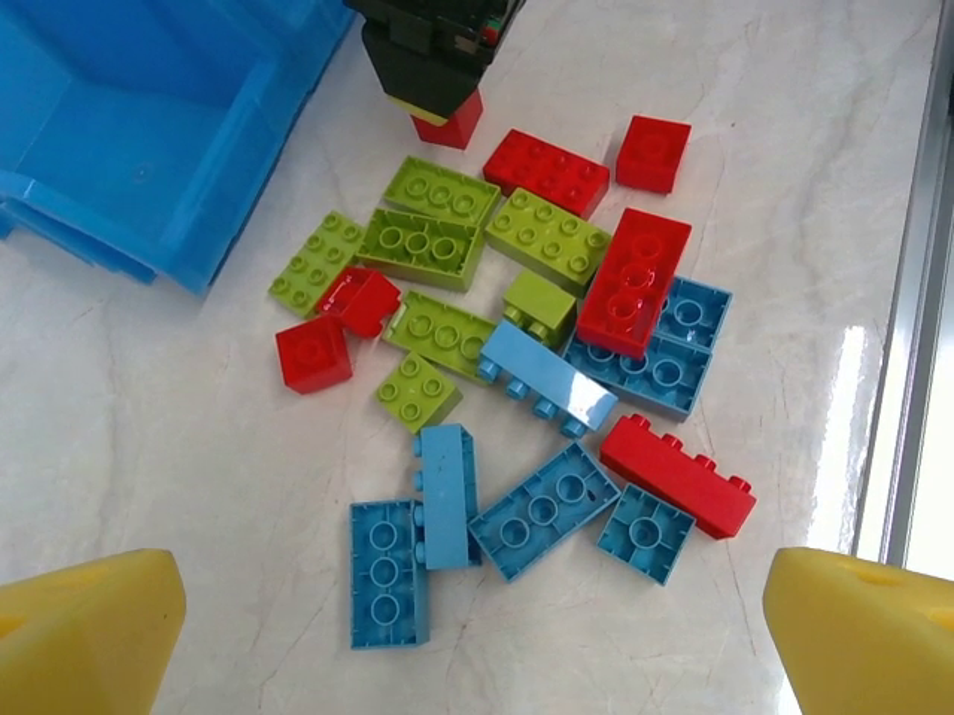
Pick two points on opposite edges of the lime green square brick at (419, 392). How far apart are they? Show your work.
Real size ≈ 3.1 cm
Edges: (397, 419), (438, 372)
Size in the image = √((438 − 397)² + (419 − 372)²) = 62 px
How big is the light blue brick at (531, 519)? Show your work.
Real size ≈ 6.3 cm
Edges: (487, 554), (599, 467)
Size in the image = √((599 − 487)² + (554 − 467)²) = 142 px
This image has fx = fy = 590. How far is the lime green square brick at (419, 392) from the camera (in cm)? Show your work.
Distance from the camera = focal length × real size / size in the image = 590 × 3.1 / 62 = 29.5 cm
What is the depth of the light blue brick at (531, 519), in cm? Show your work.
Distance from the camera = focal length × real size / size in the image = 590 × 6.3 / 142 = 26.2 cm
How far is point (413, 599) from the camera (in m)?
0.262
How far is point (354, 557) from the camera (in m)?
0.269
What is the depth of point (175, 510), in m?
0.318
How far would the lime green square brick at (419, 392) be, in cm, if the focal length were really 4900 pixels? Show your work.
Distance from the camera = focal length × real size / size in the image = 4900 × 3.1 / 62 = 245.0 cm
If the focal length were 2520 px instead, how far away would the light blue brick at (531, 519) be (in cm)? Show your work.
Distance from the camera = focal length × real size / size in the image = 2520 × 6.3 / 142 = 111.8 cm
